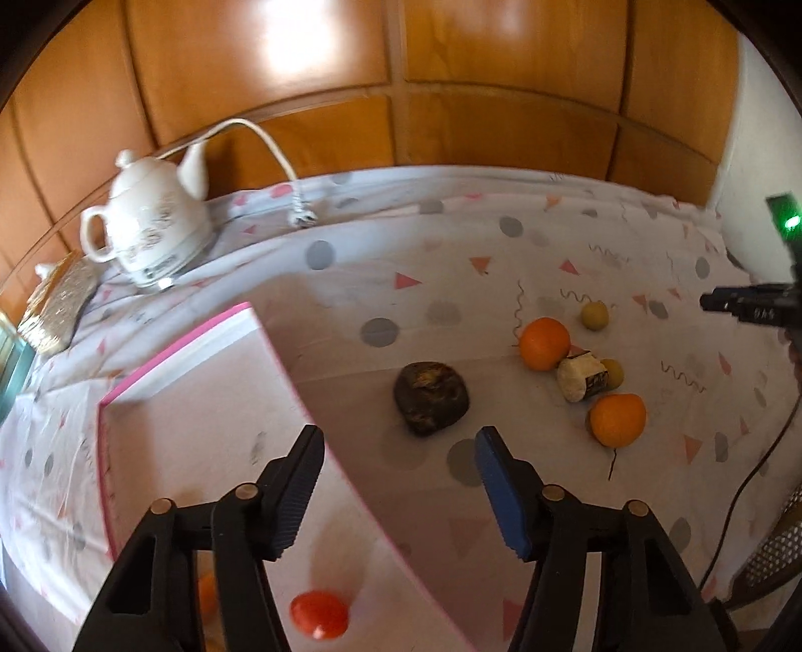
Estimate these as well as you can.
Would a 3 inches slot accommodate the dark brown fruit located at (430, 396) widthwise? yes
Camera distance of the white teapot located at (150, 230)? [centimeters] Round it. 26 centimeters
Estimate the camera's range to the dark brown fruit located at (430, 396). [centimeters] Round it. 18 centimeters
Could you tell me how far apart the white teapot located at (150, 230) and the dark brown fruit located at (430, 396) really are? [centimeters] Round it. 37 centimeters
